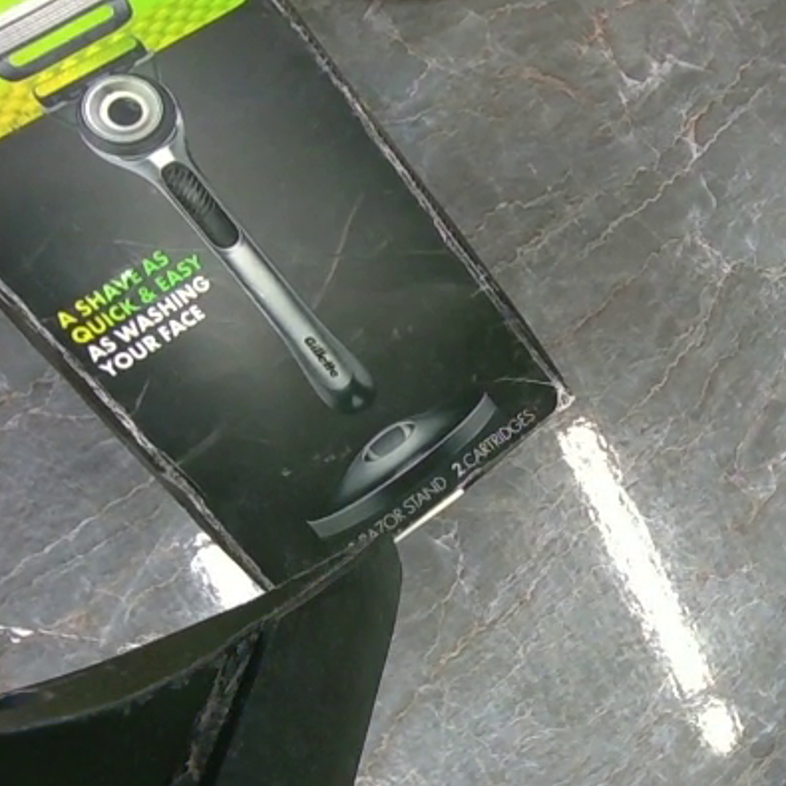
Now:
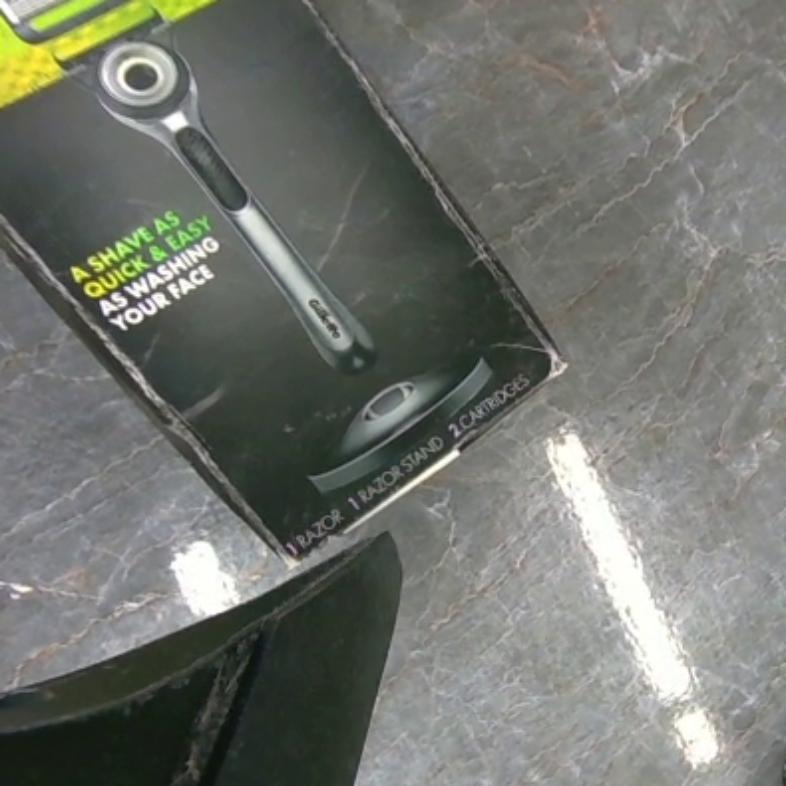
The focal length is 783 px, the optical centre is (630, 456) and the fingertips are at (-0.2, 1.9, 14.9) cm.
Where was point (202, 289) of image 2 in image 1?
[194, 330]
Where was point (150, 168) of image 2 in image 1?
[136, 206]
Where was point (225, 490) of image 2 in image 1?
[222, 537]
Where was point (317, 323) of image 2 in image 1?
[314, 362]
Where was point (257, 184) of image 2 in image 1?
[248, 218]
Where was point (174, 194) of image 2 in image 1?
[162, 232]
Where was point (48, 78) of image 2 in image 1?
[29, 116]
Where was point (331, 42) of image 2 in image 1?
[322, 68]
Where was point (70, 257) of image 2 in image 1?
[56, 302]
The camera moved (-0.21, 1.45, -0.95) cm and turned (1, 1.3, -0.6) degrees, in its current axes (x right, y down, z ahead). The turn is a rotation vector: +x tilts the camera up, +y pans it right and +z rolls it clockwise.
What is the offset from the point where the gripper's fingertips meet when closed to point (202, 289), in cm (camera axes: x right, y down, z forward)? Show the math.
Same point in image 1: (194, 330)
Lens distortion: small
Corrected for the turn = (194, 330) rotated by (-1, -1.3, 0.6) degrees = (173, 338)
Shift in y = 338 - 289 = 49 px
Pixels from centre = 338 - 456 = -118 px
Depth = (focal length * move down - pixels from centre * move ahead) / shift = (783 * 1.45 - (-118) * (-0.95)) / 49 = (1135.35 - 112.1) / 49 = 1023.25 / 49 = 20.9 cm
Right of the camera = (x - centre x) * depth / focal length = (202 - 630) * 20.9 / 783 = -11.4 cm
Down from the camera = (y - centre y) * depth / focal length = (289 - 456) * 20.9 / 783 = -4.5 cm
Offset = (right, down, depth) - fingertips = (-11.4, -4.5, 20.9) - (-0.2, 1.9, 14.9) = (-11.2, -6.4, 6.0) cm
Between the fingers? no
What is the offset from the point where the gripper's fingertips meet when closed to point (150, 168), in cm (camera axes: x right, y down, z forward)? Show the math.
Same point in image 1: (136, 206)
Lens distortion: small
Corrected for the turn = (136, 206) rotated by (-1, -1.3, 0.6) degrees = (116, 212)
Shift in y = 212 - 168 = 44 px
Pixels from centre = 212 - 456 = -244 px
Depth = (focal length * move down - pixels from centre * move ahead) / shift = (783 * 1.45 - (-244) * (-0.95)) / 44 = (1135.35 - 231.8) / 44 = 903.55 / 44 = 20.5 cm
Right of the camera ≈ -12.7 cm
Down from the camera ≈ -7.7 cm
Offset = (right, down, depth) - fingertips = (-12.7, -7.7, 20.5) - (-0.2, 1.9, 14.9) = (-12.5, -9.6, 5.6) cm
Between the fingers? no
